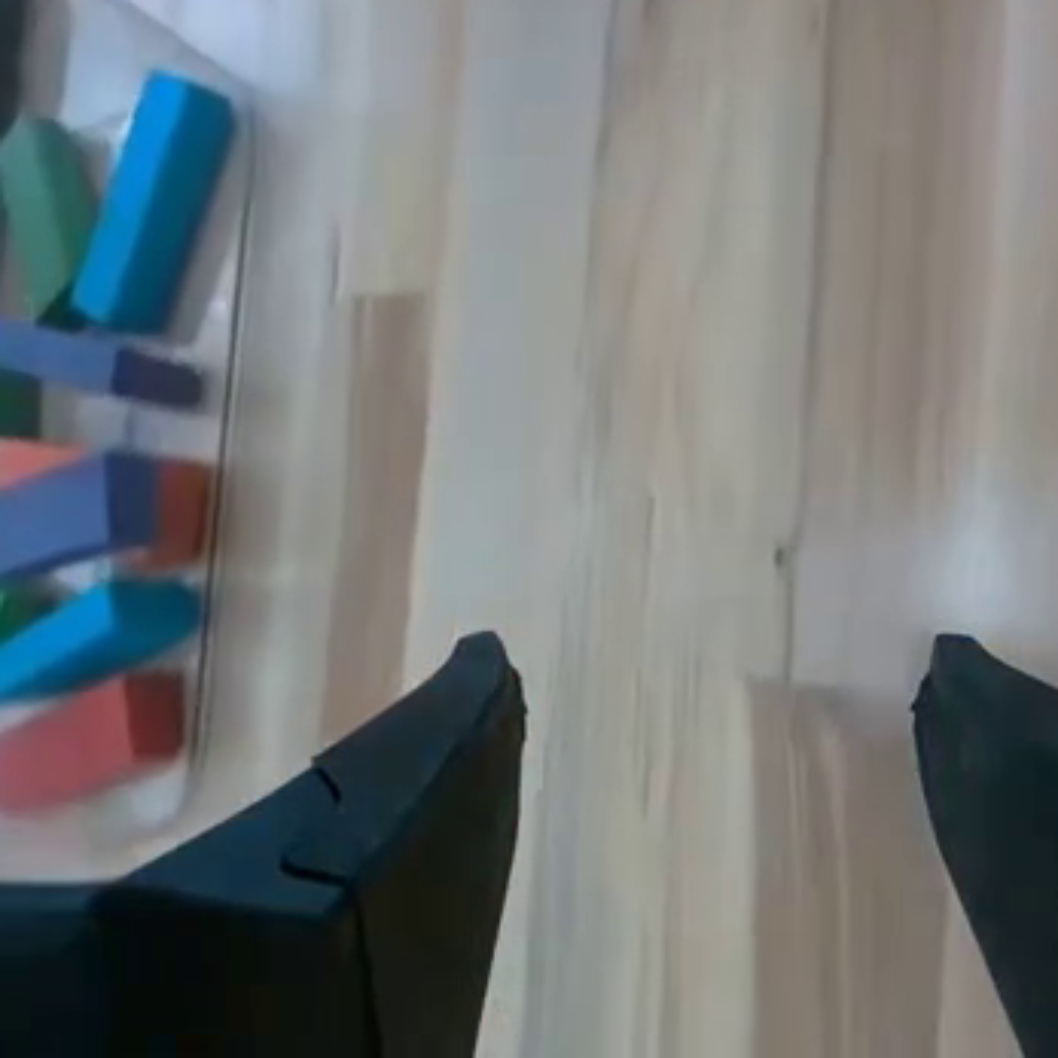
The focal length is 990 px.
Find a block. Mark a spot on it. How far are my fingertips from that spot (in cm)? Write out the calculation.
Where the fingertips would meet: at (717, 692), depth: about 11.0 cm
Block: at (160, 193), depth: about 28.7 cm
Forward = object depth - fingertip depth = 28.7 - 11.0 = 17.7 cm
Right of the fingertips: about -14.6 cm
Down from the fingertips: about -11.4 cm
Total distance = sqrt(forward^2 + right^2 + down^2) = sqrt(17.7^2 + (-14.6)^2 + (-11.4)^2) = 25.6 cm
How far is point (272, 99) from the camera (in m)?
0.29
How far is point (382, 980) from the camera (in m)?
0.06
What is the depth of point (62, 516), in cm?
26.8
